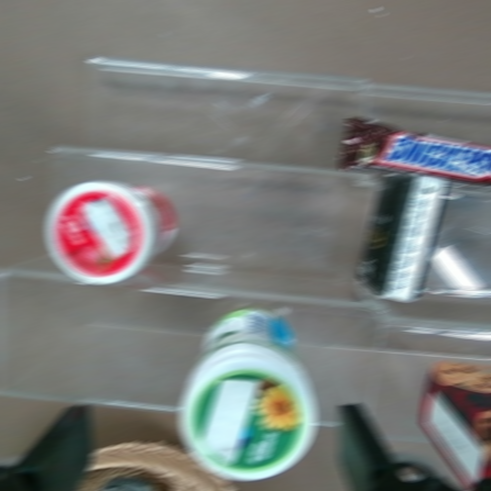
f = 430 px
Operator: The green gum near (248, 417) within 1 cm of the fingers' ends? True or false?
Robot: false
